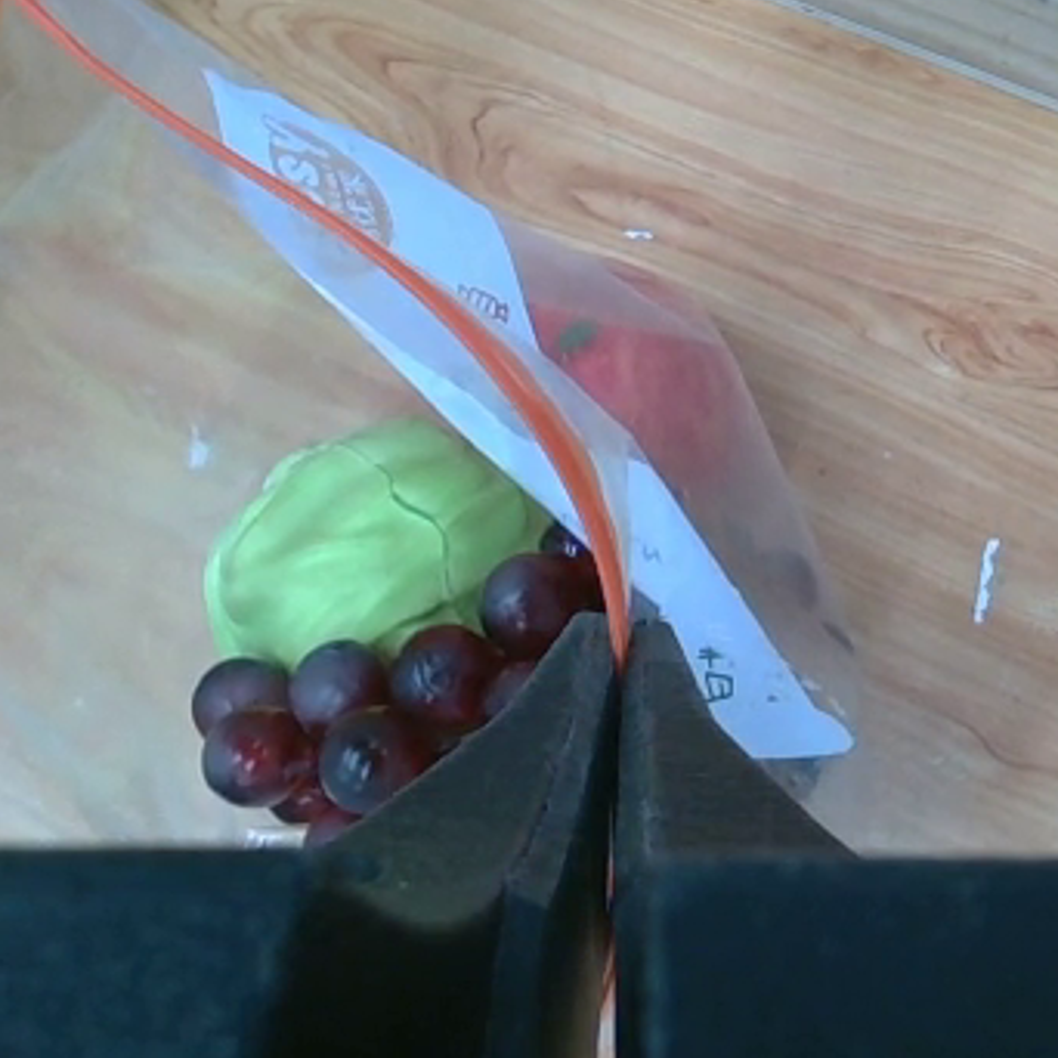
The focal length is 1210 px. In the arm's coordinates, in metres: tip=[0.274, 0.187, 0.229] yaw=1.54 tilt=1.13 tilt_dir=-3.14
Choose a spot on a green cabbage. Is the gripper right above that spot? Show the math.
Green cabbage: pixel (360, 539)
Where the gripper would land: (701, 745)
Error right in the picture: about -0.066 m
Error up in the picture: about 0.036 m
Picture right, in the arm's axes = (cos(yaw), sin(yaw)) = (cos(1.54), sin(1.54)) = (0.031, 1.000)
Picture up, in the arm's axes = (-sin(yaw), cos(yaw)) = (-1.000, 0.031)
Move = error right * picture right + error up * picture up = -0.066 * (0.031, 1.000) + 0.036 * (-1.000, 0.031) = (-0.038, -0.065) m
Goal = tip + move = (0.274, 0.187) + (-0.038, -0.065) = (0.236, 0.122) m
Length of the move = sqrt((-0.038)^2 + (-0.065)^2) = 0.075 m
Lined up (within 0.02 m)? 0.075 >= 0.02, so no
